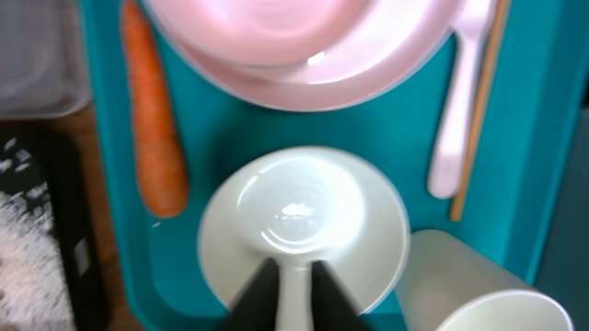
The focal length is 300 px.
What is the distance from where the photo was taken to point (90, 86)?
0.606 feet

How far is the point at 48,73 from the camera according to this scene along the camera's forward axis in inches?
7.18

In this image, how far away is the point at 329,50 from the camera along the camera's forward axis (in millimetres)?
179

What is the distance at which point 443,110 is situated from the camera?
0.199 meters

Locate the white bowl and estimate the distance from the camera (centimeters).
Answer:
[303,230], 19.5 centimeters

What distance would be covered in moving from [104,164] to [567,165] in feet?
0.996

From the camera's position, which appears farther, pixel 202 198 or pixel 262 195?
pixel 202 198

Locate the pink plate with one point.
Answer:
(313, 60)

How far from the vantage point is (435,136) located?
20.4 cm

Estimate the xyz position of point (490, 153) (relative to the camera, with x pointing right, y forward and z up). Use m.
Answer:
(0.137, 0.209, 0.010)

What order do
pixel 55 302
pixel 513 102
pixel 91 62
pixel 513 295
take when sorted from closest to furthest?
pixel 513 295, pixel 91 62, pixel 513 102, pixel 55 302

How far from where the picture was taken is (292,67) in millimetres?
180

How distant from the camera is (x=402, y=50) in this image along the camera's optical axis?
0.580 feet

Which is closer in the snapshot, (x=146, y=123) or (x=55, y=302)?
(x=146, y=123)

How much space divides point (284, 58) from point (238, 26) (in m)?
0.036

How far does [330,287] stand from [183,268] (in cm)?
18.5

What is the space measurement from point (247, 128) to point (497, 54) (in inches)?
6.64

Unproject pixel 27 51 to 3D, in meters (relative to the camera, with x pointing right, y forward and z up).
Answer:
(-0.162, 0.179, 0.070)

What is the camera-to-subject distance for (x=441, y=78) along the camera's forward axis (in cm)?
19.3
